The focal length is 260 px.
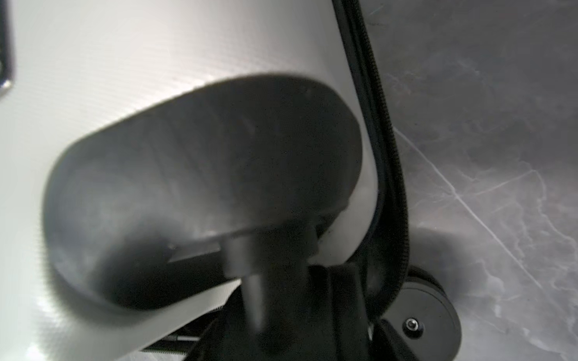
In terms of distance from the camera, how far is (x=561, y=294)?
0.547 feet

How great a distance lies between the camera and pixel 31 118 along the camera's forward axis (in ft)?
0.233

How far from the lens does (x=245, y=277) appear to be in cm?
7.0

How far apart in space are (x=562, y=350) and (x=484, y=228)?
8.4cm

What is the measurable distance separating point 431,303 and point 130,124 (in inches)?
7.54

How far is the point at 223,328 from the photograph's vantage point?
0.080 m

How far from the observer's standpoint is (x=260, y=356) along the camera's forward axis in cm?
7.2

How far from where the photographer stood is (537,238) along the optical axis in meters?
0.174

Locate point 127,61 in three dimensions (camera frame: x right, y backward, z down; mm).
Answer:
(-37, -62, -26)

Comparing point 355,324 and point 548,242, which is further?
point 548,242

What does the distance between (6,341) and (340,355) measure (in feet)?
0.309

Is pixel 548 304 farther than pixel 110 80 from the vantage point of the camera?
Yes

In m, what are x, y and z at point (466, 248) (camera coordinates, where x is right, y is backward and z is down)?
(0.134, -0.194, 0.048)

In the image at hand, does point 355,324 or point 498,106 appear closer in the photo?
point 355,324

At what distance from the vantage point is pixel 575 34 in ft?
0.563

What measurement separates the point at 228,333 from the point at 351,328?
36 mm

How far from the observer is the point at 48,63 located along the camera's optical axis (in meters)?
0.069

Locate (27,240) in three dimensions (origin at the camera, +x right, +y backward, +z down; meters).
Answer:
(-0.072, -0.074, 0.016)

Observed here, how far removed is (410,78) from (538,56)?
0.083m

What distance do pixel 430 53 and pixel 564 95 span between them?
0.093 metres

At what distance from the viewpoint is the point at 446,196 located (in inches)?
7.96
